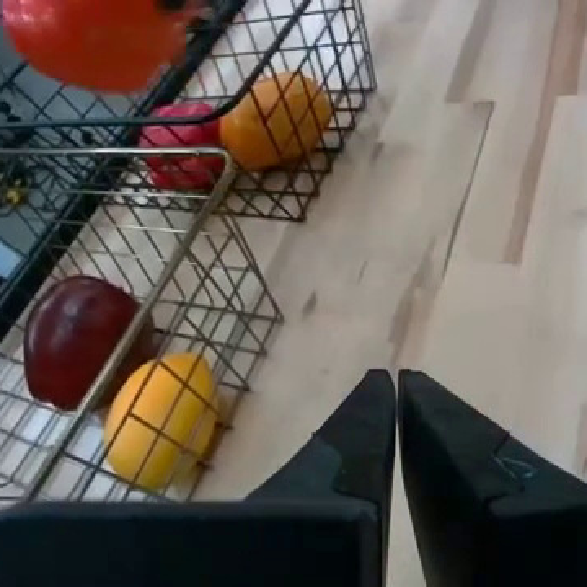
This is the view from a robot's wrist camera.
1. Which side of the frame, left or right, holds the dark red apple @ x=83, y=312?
left
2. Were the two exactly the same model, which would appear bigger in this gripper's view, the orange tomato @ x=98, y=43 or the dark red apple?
the orange tomato
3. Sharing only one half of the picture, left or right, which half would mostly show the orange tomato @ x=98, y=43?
left
